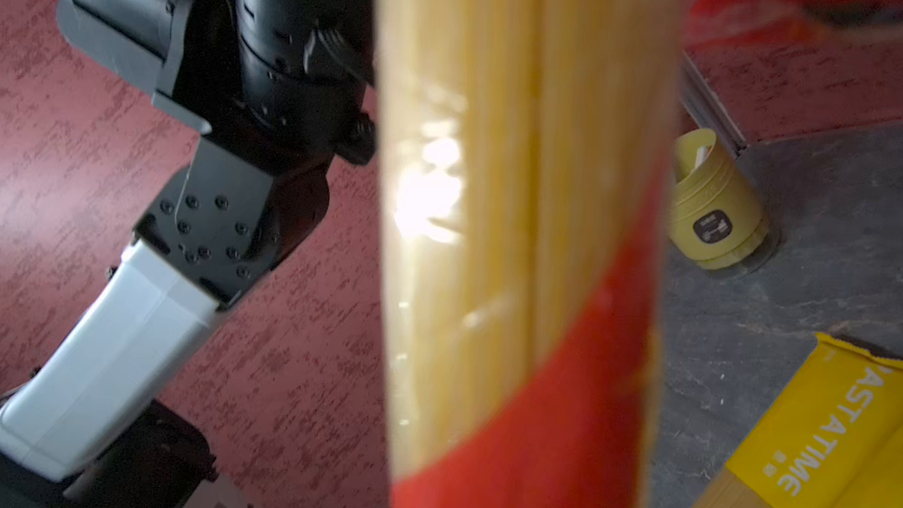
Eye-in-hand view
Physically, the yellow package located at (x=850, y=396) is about 5.5in in length.
